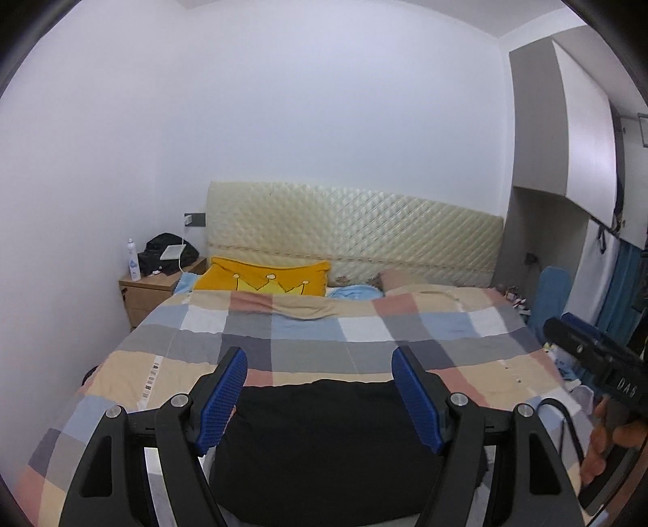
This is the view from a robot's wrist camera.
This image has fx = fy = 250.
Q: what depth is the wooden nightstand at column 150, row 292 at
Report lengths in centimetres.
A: roughly 107.0 centimetres
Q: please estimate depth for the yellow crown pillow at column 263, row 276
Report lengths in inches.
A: roughly 45.3 inches
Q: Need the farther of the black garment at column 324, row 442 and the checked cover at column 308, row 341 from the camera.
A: the checked cover
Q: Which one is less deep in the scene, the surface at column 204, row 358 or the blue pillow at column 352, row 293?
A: the surface at column 204, row 358
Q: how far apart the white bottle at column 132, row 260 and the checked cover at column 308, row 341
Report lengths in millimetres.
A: roughly 1010 millimetres
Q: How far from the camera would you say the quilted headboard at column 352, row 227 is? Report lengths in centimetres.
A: roughly 125.3 centimetres
